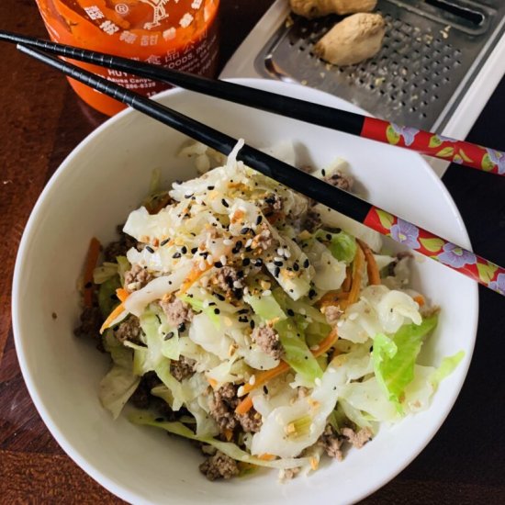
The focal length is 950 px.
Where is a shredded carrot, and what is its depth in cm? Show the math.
Location: (281, 370)
Opposite edges: (235, 409), (337, 333)
Size in pixels = sqrt((337 - 235)^2 + (409 - 333)^2) = 127 px
Physical size: about 4.8 cm
Depth = focal length * physical size / size in pixels = 950 * 4.8 / 127 = 35.9 cm
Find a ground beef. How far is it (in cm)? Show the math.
Location: (229, 413)
Opposite edges: (214, 394), (256, 432)
Size in pixels = sqrt((256 - 214)^2 + (432 - 394)^2) = 57 px
Physical size: about 2.2 cm
Depth = focal length * physical size / size in pixels = 950 * 2.2 / 57 = 36.7 cm
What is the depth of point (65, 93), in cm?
45.5
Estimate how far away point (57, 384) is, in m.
0.353
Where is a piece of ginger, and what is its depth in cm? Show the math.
Location: (352, 39)
Opposite edges: (319, 56), (384, 23)
Size in pixels = sqrt((384 - 319)^2 + (56 - 23)^2) = 73 px
Physical size: about 3.4 cm
Depth = focal length * physical size / size in pixels = 950 * 3.4 / 73 = 44.2 cm
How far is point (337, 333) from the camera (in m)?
0.360
